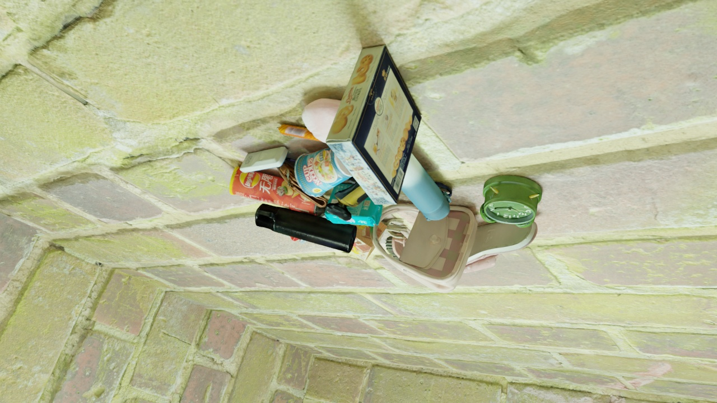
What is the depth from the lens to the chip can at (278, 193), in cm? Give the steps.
Edges: (229, 183), (315, 205)
Real size across the line of sight ≈ 21.6 cm
Size in pixels = √((315 − 229)² + (205 − 183)²) = 89 px
Focal length ≈ 510 px
Depth = focal length × real size / size in pixels = 510 × 21.6 / 89 = 123.8 cm
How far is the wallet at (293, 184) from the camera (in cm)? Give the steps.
Edges: (283, 162), (324, 207)
Real size across the line of sight ≈ 13.6 cm
Size in pixels = √((324 − 283)² + (207 − 162)²) = 61 px
Depth = focal length × real size / size in pixels = 510 × 13.6 / 61 = 113.7 cm
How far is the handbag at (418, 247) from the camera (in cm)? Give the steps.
Edges: (372, 239), (474, 239)
Real size across the line of sight ≈ 23.6 cm
Size in pixels = 474 − 372 = 102 px
Depth = focal length × real size / size in pixels = 510 × 23.6 / 102 = 118.0 cm
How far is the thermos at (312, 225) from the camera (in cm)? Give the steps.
Edges: (255, 213), (354, 240)
Real size across the line of sight ≈ 24.8 cm
Size in pixels = √((354 − 255)² + (240 − 213)²) = 103 px
Depth = focal length × real size / size in pixels = 510 × 24.8 / 103 = 122.8 cm
